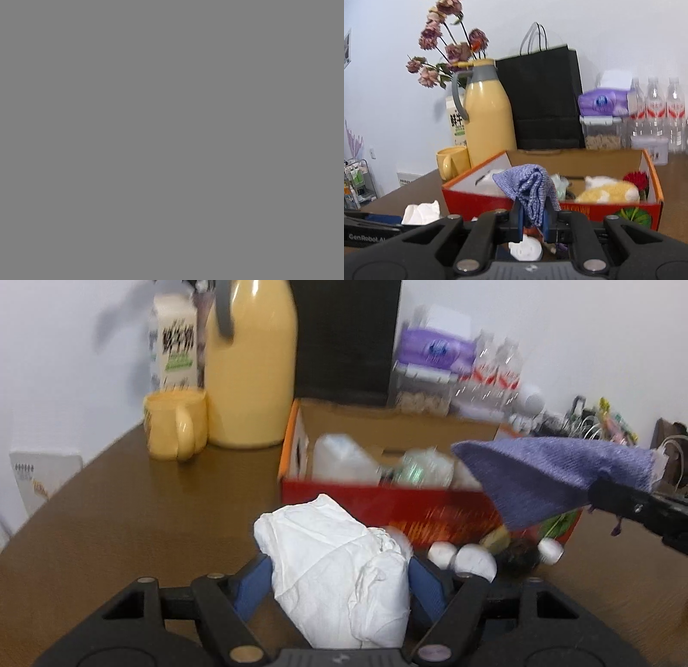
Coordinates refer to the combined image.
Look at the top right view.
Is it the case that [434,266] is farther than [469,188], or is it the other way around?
[469,188]

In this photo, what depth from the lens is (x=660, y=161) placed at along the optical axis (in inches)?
18.33

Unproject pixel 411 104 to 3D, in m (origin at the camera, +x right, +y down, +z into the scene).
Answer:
(-0.577, -0.200, 1.083)

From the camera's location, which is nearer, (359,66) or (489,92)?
(489,92)

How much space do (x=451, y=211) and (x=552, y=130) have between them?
1.241 ft

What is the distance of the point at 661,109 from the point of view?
0.506m

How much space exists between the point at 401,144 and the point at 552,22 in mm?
1089

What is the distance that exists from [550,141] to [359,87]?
5.426 ft

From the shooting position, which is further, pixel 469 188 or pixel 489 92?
pixel 489 92

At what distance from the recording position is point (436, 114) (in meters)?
0.999

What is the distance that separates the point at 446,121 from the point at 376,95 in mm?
747

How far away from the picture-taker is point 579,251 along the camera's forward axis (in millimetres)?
61

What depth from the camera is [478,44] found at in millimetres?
544

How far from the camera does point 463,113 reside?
543 millimetres

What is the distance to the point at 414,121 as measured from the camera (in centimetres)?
110.0

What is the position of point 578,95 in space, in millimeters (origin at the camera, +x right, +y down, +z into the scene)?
(174, -126, 582)

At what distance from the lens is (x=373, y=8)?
1147 mm

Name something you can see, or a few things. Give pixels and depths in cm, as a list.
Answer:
- purple knitted cloth [532, 188]: 12.0 cm
- red cardboard box [474, 200]: 31.2 cm
- yellow plush toy [607, 192]: 26.6 cm
